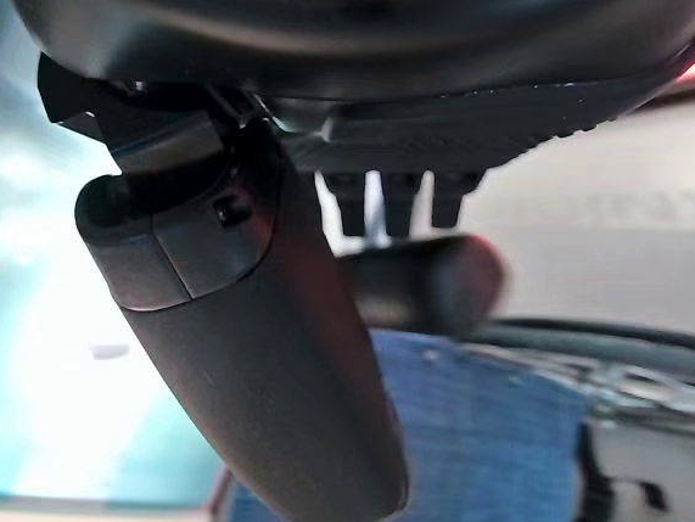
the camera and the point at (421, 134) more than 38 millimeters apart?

yes

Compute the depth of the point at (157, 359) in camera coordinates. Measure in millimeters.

63 millimeters

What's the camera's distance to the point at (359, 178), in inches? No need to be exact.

5 inches

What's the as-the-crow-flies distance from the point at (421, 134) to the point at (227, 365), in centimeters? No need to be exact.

5 centimeters

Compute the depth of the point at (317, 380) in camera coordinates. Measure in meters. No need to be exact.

0.06 meters

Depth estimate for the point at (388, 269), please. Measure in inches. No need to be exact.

4 inches

